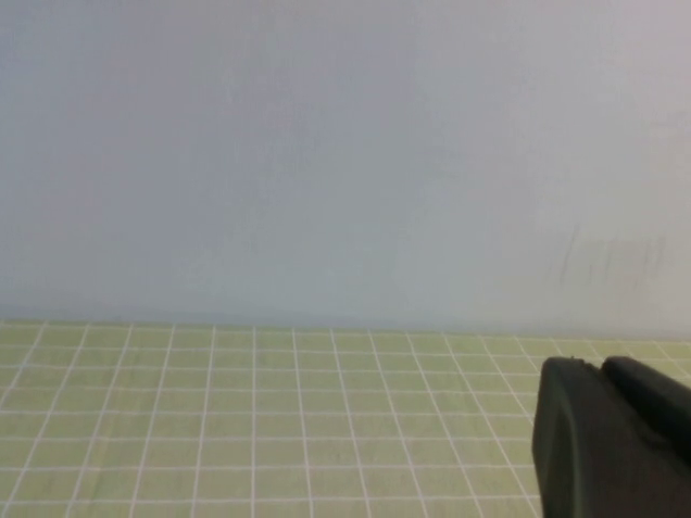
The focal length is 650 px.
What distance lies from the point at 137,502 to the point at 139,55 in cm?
42.1

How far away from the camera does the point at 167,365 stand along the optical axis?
0.729m

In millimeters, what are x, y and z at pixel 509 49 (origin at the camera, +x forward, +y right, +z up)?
(695, 171, 220)

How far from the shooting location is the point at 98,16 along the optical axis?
0.639 metres

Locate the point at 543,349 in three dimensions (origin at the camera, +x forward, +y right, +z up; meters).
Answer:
(0.827, 0.249, -0.113)

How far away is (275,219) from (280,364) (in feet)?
0.545

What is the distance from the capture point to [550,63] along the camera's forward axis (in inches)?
27.86

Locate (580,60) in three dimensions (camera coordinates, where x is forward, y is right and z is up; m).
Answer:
(0.710, 0.251, 0.212)

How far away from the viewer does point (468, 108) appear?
2.358 ft

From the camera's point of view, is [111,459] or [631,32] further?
[631,32]

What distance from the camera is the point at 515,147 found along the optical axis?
0.745 meters

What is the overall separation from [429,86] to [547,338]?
1.203 ft

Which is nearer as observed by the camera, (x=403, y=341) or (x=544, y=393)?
(x=544, y=393)

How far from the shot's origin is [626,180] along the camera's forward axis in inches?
30.70

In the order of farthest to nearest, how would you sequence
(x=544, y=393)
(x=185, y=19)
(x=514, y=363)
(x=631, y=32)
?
1. (x=514, y=363)
2. (x=631, y=32)
3. (x=185, y=19)
4. (x=544, y=393)

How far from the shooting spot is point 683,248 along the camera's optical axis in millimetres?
829

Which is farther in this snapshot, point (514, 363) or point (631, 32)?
point (514, 363)

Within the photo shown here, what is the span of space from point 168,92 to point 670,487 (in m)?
0.672

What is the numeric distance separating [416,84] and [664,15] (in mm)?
269

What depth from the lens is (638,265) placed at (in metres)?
0.831

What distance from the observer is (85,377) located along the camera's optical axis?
0.697 metres

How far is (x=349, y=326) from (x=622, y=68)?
1.399 ft

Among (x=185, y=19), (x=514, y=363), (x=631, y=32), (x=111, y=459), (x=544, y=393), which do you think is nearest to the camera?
(x=544, y=393)
